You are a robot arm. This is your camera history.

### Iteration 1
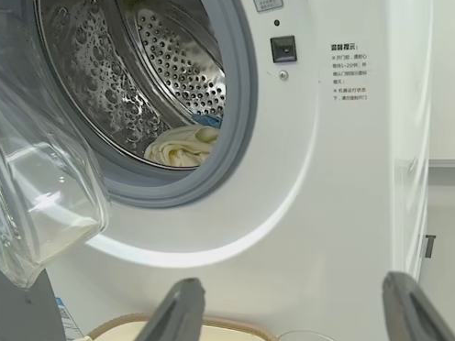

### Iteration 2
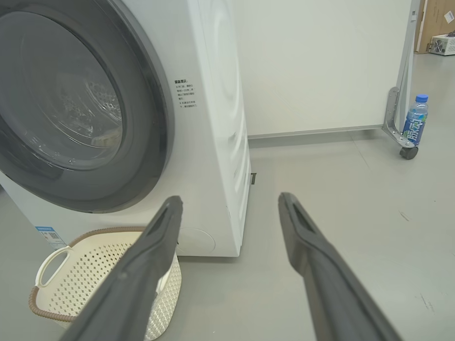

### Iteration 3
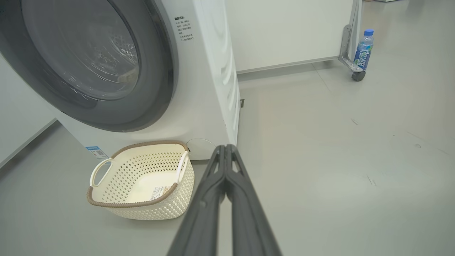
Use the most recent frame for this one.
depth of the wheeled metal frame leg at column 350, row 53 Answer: 93.6 centimetres from the camera.
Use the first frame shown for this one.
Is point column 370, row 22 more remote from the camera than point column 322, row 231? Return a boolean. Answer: False
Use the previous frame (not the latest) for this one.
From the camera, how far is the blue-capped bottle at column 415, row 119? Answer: Estimated at 92.8 centimetres.
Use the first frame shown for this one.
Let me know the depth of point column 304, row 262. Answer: It's 48.2 centimetres away.
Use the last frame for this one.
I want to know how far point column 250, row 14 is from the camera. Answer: 86.9 centimetres or so.
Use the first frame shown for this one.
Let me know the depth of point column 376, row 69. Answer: I'd estimate 35.9 centimetres.
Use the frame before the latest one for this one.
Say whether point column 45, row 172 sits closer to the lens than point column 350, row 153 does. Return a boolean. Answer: True
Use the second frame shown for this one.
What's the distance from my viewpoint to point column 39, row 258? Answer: Its depth is about 77.1 centimetres.
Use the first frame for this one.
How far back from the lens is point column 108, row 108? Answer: I'd estimate 76.7 centimetres.
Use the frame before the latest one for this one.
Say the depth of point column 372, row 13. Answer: The depth is 82.6 centimetres.
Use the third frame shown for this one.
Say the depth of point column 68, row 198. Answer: It's about 68.0 centimetres away.
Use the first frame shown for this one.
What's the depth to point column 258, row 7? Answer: It's about 39.7 centimetres away.
